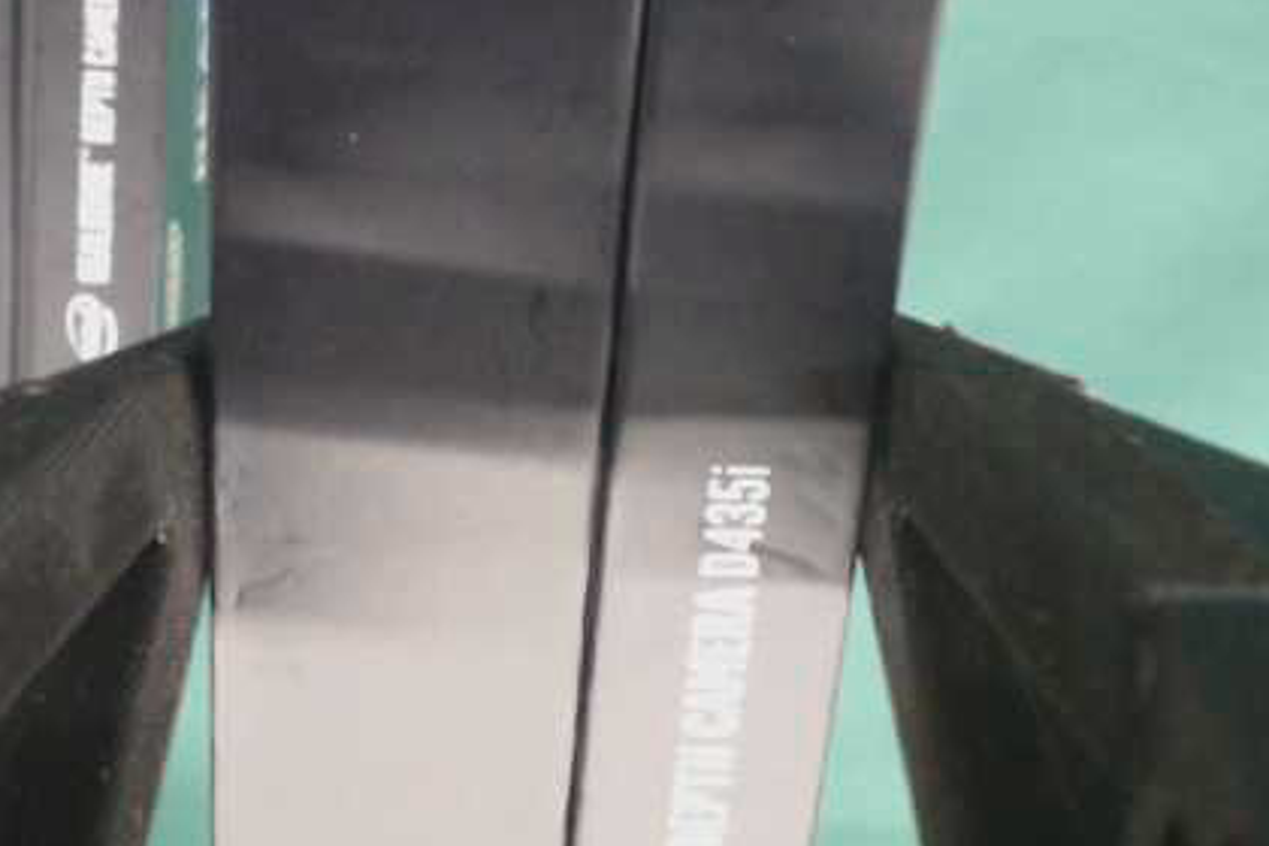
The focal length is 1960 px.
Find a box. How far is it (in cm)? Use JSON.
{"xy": [584, 306], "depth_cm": 14.2}
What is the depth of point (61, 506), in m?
0.115
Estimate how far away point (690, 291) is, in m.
0.142
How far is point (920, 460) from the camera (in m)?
0.129
